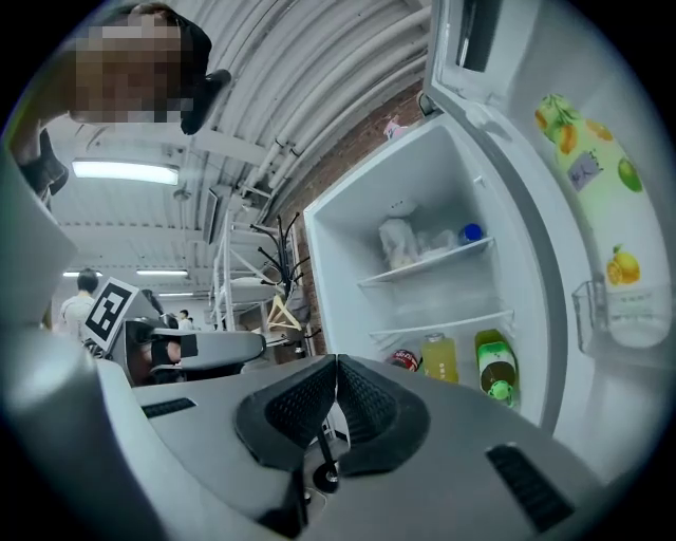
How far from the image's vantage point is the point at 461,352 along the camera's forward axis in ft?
1.664

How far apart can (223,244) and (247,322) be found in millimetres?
2125

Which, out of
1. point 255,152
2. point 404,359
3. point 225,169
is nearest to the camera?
point 404,359

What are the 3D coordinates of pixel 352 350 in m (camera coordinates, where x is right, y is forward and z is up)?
(0.041, 0.438, -0.225)

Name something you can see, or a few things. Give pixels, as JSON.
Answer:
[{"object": "green bottle", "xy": [493, 372]}]

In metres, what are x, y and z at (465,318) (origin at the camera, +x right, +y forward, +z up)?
(0.500, 0.519, -0.179)

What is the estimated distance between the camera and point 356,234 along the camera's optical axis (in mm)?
617

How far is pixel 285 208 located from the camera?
1.822 m

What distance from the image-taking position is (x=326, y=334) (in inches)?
16.65

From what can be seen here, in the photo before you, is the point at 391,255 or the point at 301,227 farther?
the point at 301,227

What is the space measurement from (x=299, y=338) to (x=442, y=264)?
77.0 centimetres

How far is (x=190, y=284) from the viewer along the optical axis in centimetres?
361.4

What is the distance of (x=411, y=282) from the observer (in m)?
0.686

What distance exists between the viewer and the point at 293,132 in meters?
1.053

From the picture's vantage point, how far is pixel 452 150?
0.255m

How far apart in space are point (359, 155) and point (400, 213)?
2.944ft

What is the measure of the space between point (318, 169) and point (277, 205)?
83.8 centimetres

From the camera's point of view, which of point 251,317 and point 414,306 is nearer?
point 414,306
